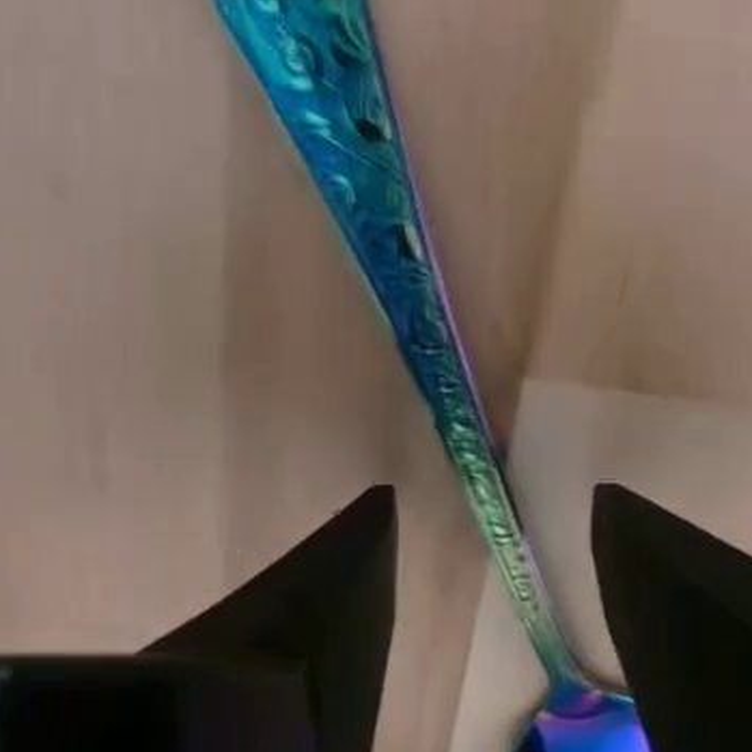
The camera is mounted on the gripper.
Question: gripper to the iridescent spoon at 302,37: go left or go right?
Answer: left

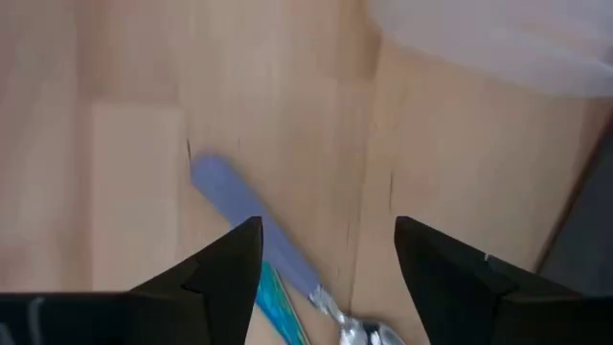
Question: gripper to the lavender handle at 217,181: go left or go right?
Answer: left

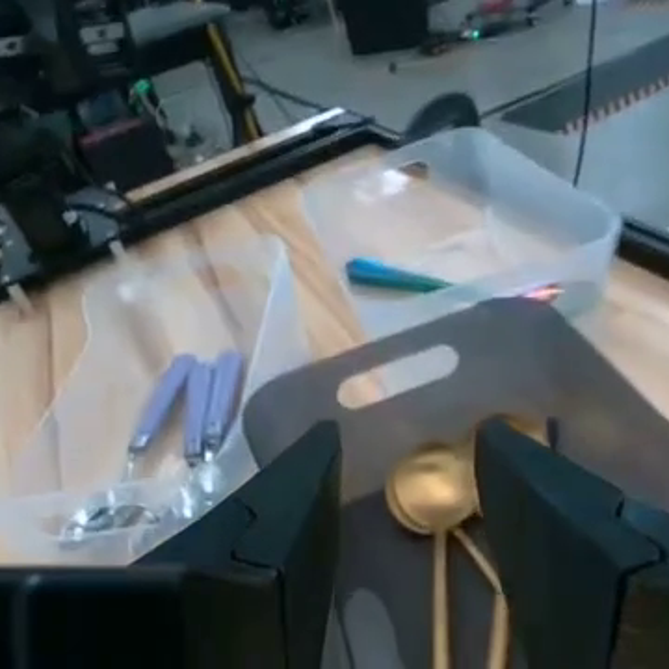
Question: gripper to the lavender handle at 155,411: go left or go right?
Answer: left

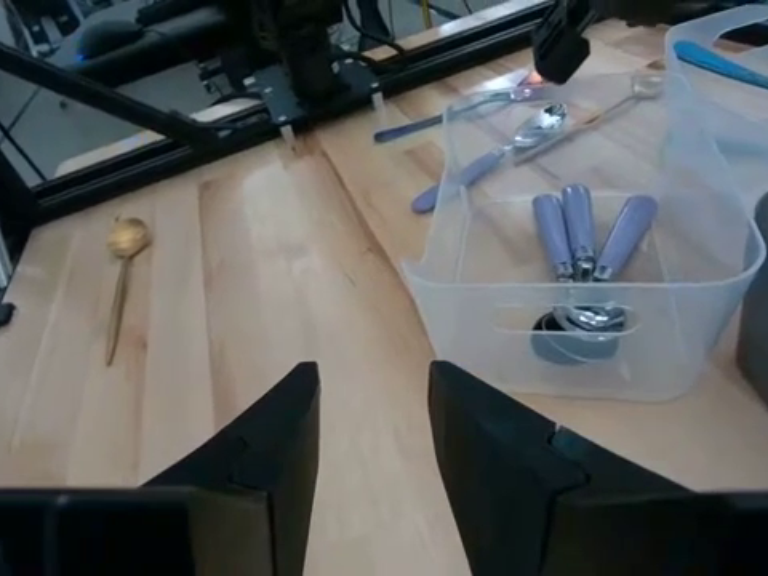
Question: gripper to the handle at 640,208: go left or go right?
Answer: right

